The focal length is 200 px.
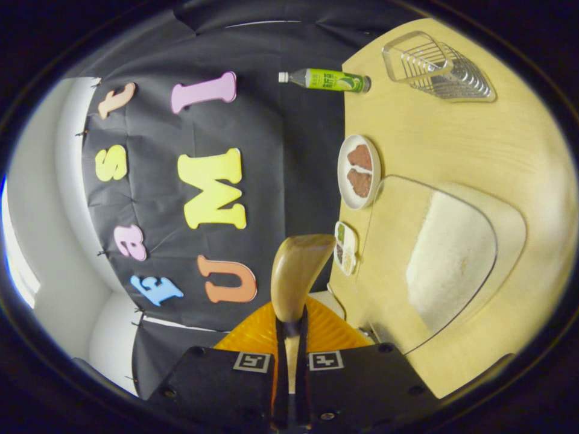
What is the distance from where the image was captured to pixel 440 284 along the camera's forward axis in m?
0.22

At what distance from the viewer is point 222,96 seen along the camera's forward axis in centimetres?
56.2

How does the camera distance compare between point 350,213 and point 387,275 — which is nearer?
point 387,275

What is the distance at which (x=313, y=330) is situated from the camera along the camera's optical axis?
87 millimetres

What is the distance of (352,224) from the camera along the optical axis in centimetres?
60.3

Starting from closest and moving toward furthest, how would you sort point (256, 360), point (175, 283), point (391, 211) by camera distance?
point (256, 360)
point (391, 211)
point (175, 283)

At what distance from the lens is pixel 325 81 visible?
12.78 inches

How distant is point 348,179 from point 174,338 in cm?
137.2

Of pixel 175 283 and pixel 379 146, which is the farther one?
pixel 175 283

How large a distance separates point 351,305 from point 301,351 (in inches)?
24.90

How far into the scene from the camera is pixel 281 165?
2.254 ft

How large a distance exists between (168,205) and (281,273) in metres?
0.85

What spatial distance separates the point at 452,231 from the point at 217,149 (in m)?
0.76

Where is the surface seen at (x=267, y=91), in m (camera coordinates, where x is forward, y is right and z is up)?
(0.571, -0.080, 0.528)

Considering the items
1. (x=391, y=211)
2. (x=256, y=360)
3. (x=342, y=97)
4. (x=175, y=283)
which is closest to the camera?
(x=256, y=360)

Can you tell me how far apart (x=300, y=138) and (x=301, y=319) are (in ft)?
2.22

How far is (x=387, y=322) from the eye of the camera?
0.37 metres

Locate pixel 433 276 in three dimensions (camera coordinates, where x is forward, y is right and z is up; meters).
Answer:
(0.244, 0.244, -0.113)

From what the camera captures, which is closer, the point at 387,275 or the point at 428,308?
the point at 428,308

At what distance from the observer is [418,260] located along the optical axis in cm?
29.0

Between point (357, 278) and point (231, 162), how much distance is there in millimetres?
651

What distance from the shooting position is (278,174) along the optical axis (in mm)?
699

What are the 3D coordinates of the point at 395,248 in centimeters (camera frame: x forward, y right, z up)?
(36.9, 23.2, -7.5)
